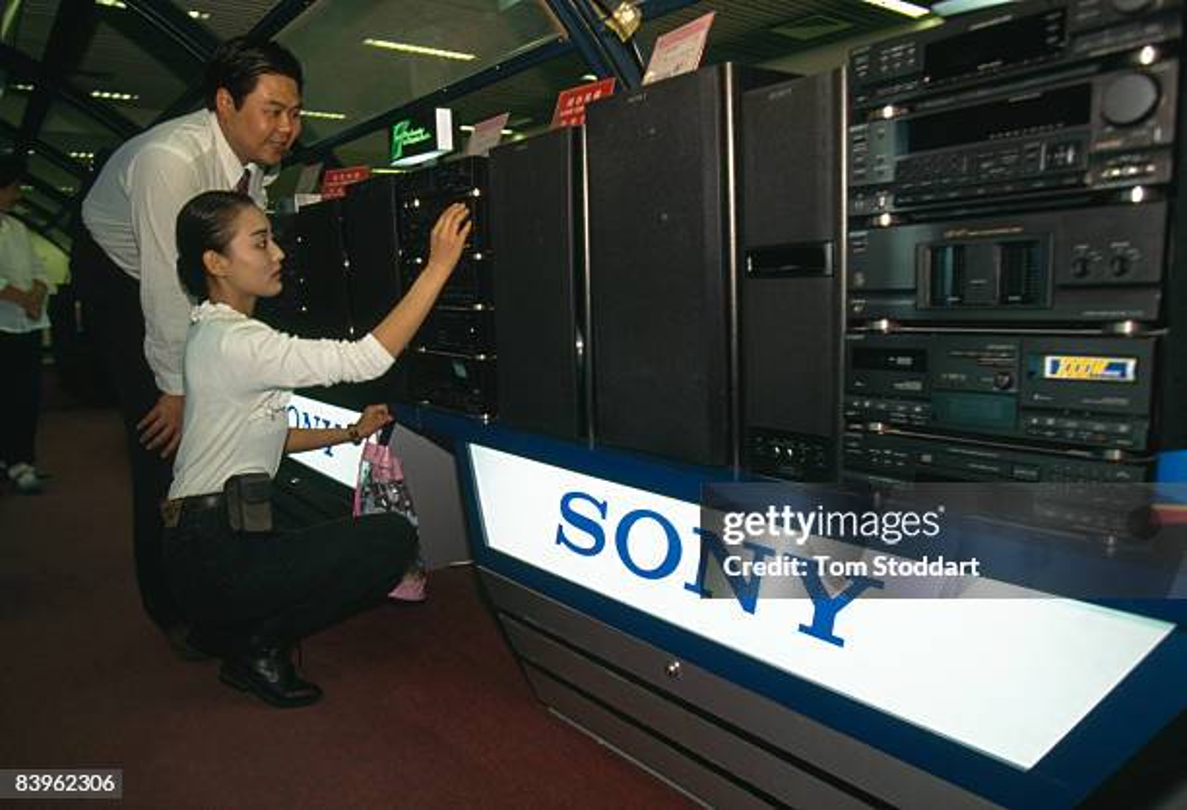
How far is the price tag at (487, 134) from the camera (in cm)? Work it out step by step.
Edges: (465, 154), (507, 113)
True size: about 12.2 cm
Size in the image = sqrt((507 - 465)^2 + (154 - 113)^2) = 59 px
Focal length: about 810 px
Depth = focal length * true size / size in the image = 810 * 12.2 / 59 = 167.5 cm
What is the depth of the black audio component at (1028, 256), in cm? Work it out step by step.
Edges: (847, 268), (1165, 261)
True size: about 29.7 cm
Size in the image = sqrt((1165 - 847)^2 + (268 - 261)^2) = 318 px
Depth = focal length * true size / size in the image = 810 * 29.7 / 318 = 75.7 cm
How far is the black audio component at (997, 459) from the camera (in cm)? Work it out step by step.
Edges: (843, 447), (1149, 480)
True size: about 30.8 cm
Size in the image = sqrt((1149 - 843)^2 + (480 - 447)^2) = 308 px
Depth = focal length * true size / size in the image = 810 * 30.8 / 308 = 81.0 cm
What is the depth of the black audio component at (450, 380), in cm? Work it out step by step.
Edges: (406, 378), (496, 388)
True size: about 17.6 cm
Size in the image = sqrt((496 - 406)^2 + (388 - 378)^2) = 91 px
Depth = focal length * true size / size in the image = 810 * 17.6 / 91 = 156.7 cm
